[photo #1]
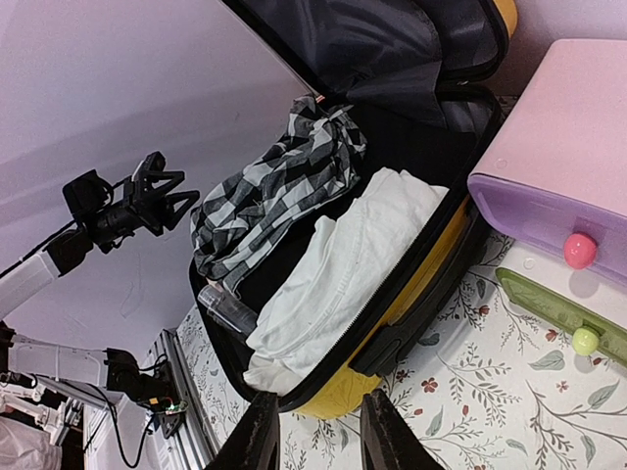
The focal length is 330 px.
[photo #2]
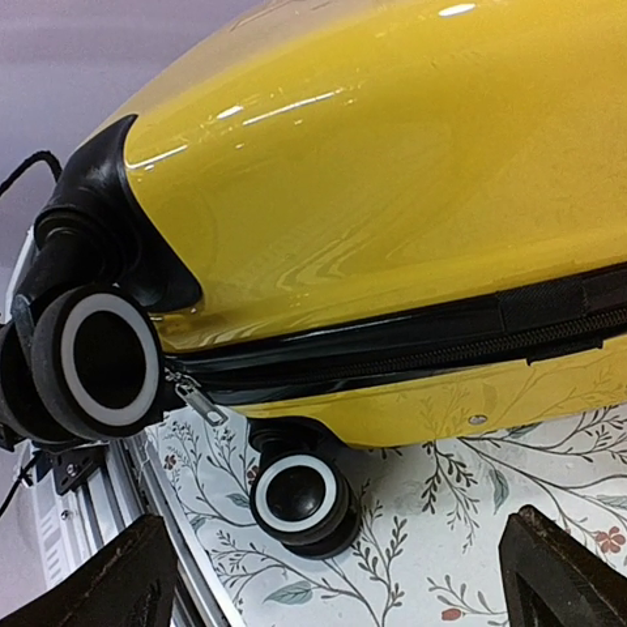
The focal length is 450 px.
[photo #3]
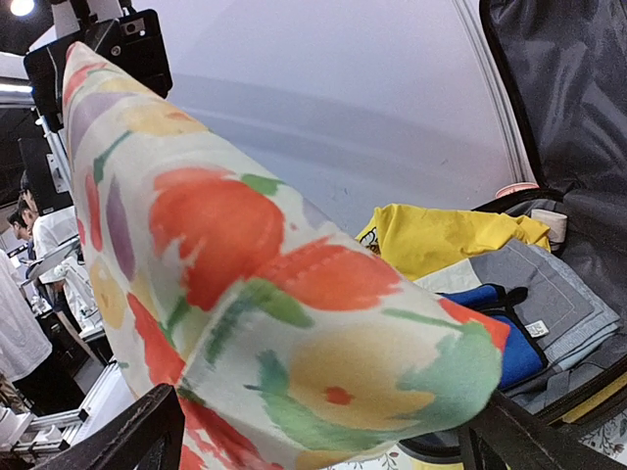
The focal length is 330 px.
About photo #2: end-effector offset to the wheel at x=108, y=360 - left 76 mm, then up 14 mm, then forward 55 mm
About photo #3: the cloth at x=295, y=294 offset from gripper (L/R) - left 6 mm
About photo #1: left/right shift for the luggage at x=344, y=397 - right 27 mm
